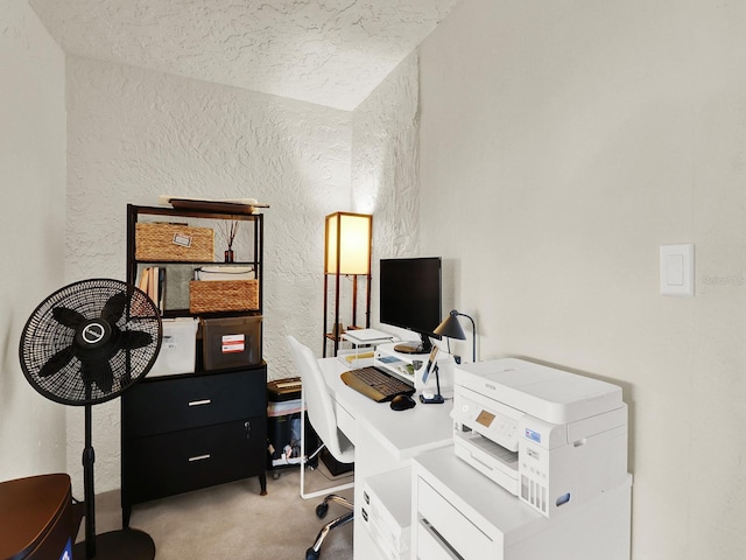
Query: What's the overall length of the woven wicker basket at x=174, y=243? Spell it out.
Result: One foot
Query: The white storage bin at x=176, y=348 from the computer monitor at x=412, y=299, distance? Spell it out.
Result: Three feet
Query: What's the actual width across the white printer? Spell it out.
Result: One foot
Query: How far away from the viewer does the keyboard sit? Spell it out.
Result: Six feet
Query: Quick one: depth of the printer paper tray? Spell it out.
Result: Four feet
